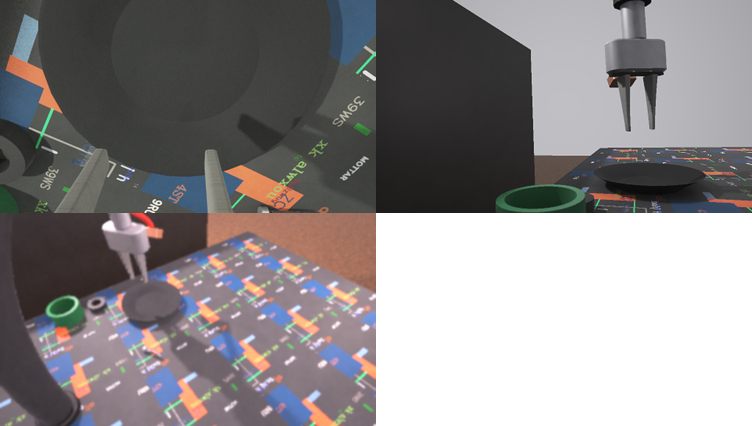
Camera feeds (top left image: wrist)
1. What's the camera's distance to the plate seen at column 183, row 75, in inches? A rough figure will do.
The camera is 8 in from the plate seen at column 183, row 75.
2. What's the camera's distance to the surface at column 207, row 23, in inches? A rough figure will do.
The camera is 8 in from the surface at column 207, row 23.
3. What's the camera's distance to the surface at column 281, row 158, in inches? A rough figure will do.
The camera is 10 in from the surface at column 281, row 158.
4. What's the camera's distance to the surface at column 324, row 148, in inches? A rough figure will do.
The camera is 10 in from the surface at column 324, row 148.
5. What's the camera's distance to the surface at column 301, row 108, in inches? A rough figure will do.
The camera is 8 in from the surface at column 301, row 108.
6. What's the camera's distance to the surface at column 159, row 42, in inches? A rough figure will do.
The camera is 8 in from the surface at column 159, row 42.
